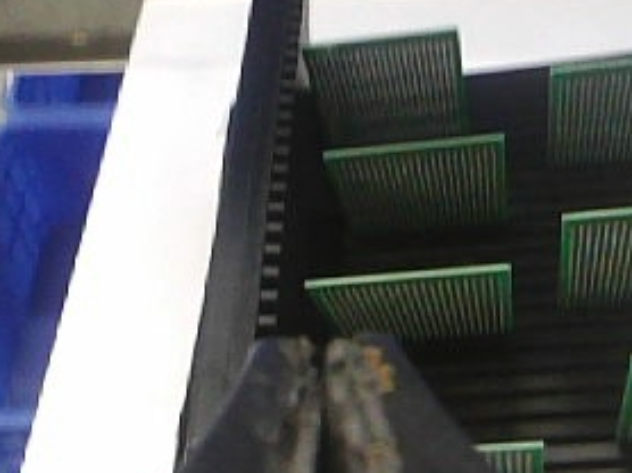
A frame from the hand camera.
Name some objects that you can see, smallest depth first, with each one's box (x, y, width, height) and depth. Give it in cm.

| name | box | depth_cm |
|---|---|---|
| green circuit board | [305, 264, 209, 77] | 35.0 |
| green circuit board | [323, 134, 184, 98] | 39.7 |
| green circuit board | [305, 30, 163, 118] | 44.0 |

